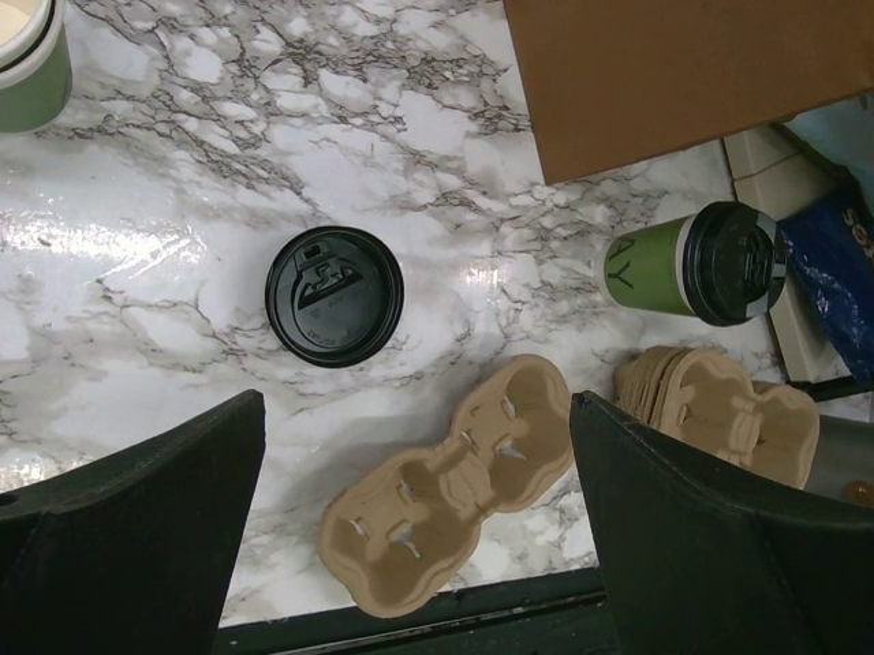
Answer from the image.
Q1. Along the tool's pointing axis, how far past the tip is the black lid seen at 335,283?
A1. That'd be 16.9 centimetres.

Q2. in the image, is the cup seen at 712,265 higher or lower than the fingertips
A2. The cup seen at 712,265 is higher in the image.

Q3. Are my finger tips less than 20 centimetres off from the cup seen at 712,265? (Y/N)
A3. N

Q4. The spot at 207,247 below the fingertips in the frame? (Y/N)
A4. N.

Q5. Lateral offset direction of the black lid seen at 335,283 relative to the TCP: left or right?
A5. For the black lid seen at 335,283, it's left.

